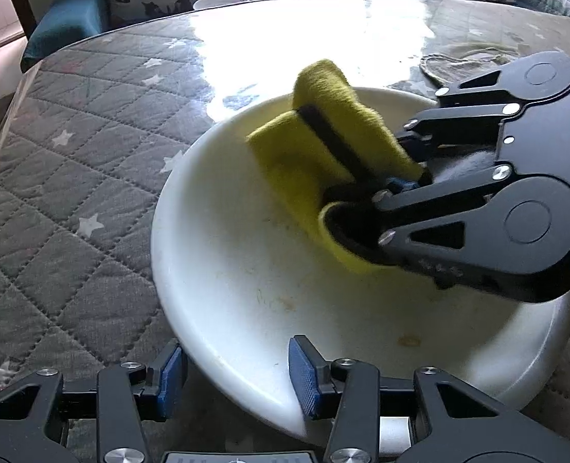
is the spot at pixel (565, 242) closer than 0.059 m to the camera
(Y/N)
N

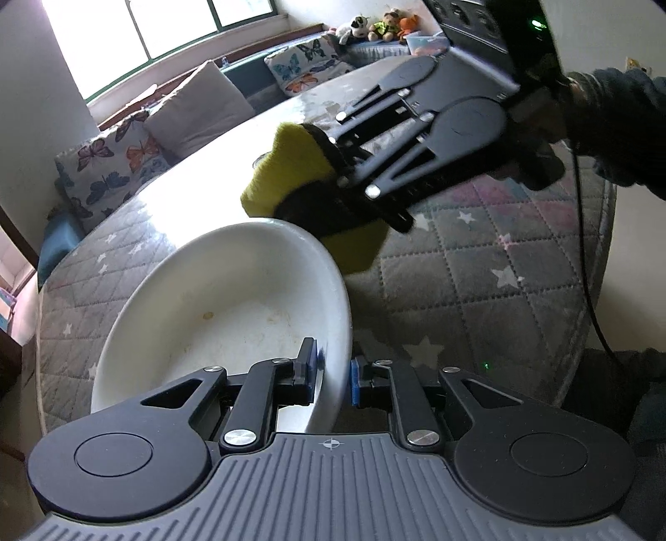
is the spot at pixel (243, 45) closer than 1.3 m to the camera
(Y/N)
N

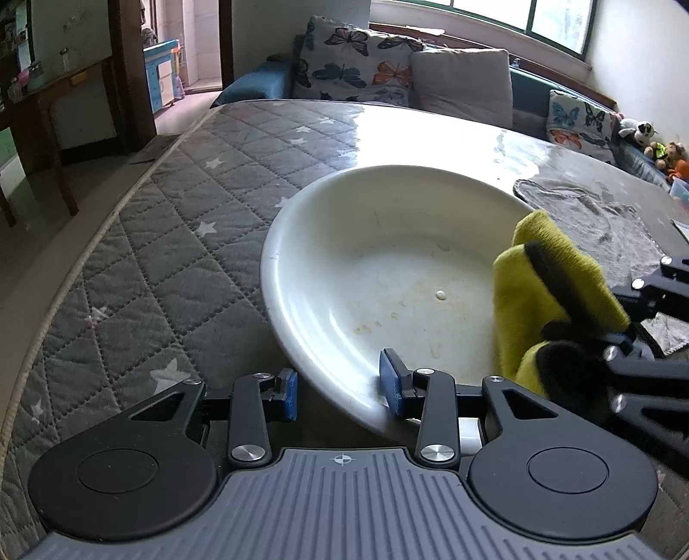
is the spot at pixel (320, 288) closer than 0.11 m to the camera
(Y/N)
N

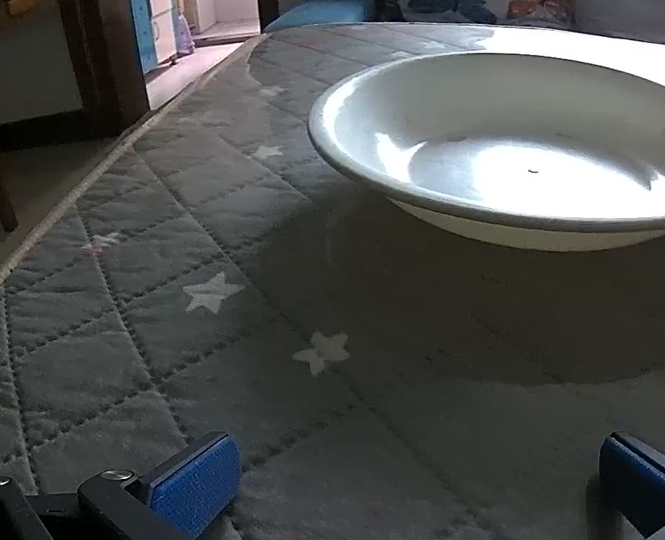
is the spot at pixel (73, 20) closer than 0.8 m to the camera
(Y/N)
N

